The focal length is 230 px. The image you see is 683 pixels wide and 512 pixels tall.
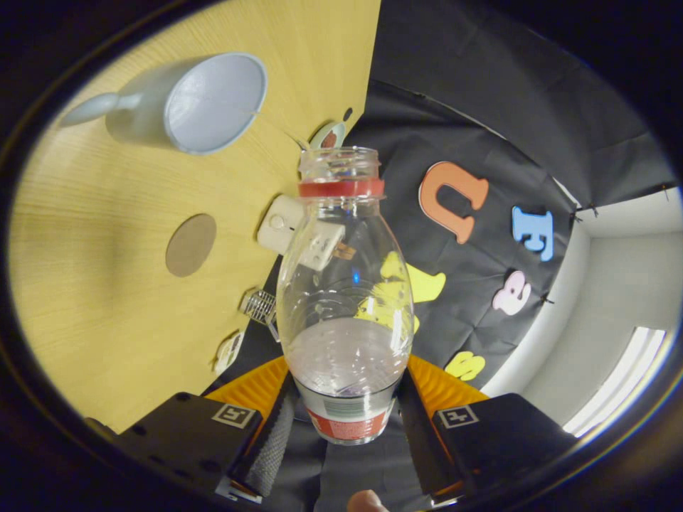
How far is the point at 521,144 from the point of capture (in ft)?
2.34

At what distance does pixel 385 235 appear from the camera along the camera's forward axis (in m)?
0.09

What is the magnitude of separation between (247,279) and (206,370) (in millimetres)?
399

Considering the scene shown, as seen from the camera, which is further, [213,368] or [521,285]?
[521,285]

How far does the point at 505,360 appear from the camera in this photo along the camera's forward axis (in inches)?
38.87

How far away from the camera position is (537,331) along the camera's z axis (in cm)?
111.9

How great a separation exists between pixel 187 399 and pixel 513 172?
4.170ft

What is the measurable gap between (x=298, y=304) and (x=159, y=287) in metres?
0.33

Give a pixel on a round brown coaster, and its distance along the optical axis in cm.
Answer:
[191,244], 32.1 cm

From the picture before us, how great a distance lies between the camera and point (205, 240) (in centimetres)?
35.5

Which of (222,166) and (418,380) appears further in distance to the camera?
(222,166)

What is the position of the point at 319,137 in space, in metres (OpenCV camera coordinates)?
(-0.053, -0.322, 0.485)

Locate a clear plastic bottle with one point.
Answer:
[345, 285]

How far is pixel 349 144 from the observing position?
2.523ft

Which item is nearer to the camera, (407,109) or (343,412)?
(343,412)

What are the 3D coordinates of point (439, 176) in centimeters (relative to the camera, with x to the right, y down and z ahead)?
(37.9, -36.0, 81.0)

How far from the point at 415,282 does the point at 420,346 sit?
34.3 cm

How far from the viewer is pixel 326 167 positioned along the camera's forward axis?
8.2 cm

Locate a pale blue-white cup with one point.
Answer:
[198, 104]

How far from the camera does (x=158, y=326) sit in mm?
300

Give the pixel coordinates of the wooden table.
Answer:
(99, 285)
